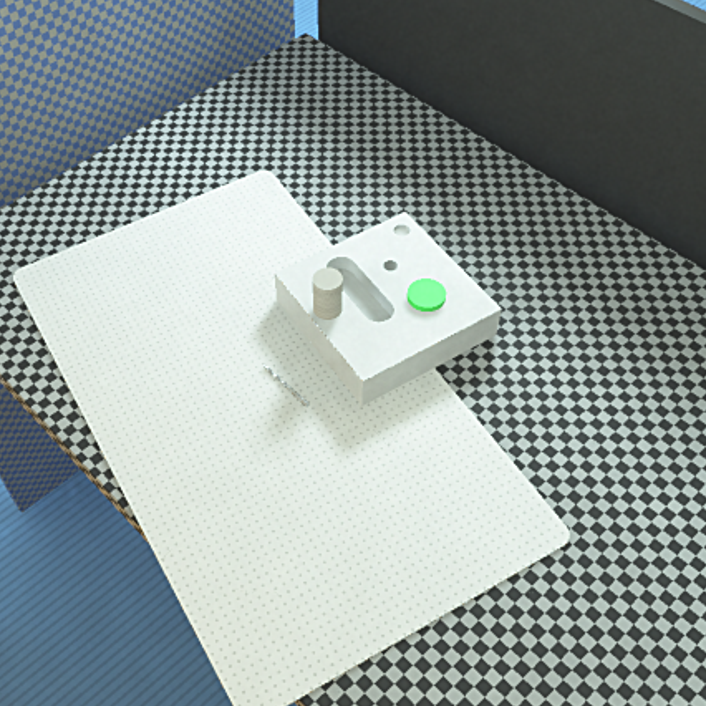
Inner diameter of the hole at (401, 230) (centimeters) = 2.0
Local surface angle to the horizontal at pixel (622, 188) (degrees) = 90
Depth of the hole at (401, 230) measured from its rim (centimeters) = 0.6
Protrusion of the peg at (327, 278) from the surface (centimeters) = 4.9
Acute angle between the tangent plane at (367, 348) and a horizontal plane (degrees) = 0
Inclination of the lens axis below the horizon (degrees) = 52
